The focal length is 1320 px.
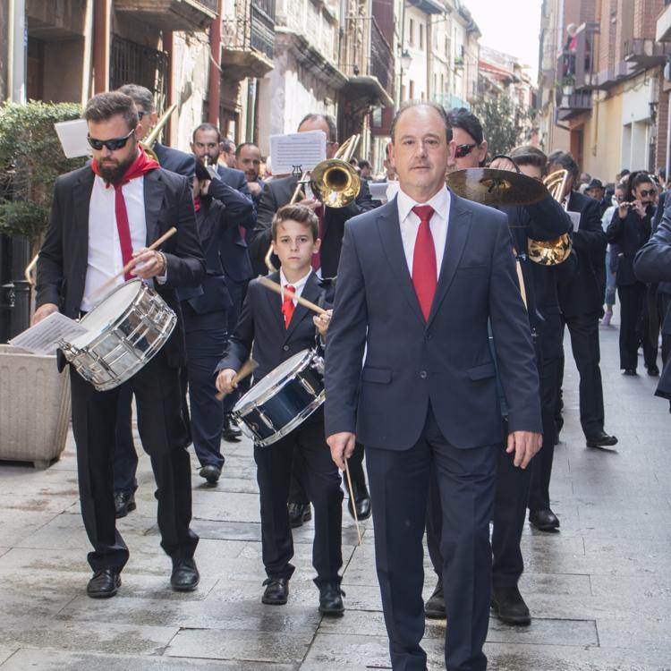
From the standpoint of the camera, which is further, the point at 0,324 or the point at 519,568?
the point at 0,324

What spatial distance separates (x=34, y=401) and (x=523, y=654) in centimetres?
381

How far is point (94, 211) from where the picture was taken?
5.45 m

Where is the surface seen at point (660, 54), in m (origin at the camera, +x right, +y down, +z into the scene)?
(6.95, -6.01, 28.20)

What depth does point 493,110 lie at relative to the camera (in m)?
59.0

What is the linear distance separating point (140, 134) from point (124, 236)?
1.50 feet

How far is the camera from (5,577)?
5582mm

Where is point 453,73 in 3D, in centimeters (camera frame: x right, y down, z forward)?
(656, -1459, 7362)

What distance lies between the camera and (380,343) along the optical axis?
419 centimetres

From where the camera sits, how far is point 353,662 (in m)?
4.64

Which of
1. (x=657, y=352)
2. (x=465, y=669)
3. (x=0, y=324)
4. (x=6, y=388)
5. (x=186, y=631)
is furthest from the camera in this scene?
(x=657, y=352)

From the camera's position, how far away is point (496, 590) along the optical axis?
523cm

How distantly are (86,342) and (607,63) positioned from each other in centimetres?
3506

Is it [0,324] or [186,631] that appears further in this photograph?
[0,324]

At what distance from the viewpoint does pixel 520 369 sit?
4.20 m

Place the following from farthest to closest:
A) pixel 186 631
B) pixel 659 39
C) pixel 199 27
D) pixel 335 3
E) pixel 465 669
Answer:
pixel 335 3 → pixel 659 39 → pixel 199 27 → pixel 186 631 → pixel 465 669

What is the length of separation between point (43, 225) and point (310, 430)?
13.5 ft

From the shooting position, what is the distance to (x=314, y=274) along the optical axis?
18.8ft

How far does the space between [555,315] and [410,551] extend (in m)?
2.68

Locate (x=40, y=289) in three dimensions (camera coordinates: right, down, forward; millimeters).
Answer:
(-1230, -192, 5508)

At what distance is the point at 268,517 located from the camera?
539 centimetres

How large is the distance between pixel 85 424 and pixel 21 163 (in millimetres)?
4068

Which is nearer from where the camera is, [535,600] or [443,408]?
[443,408]
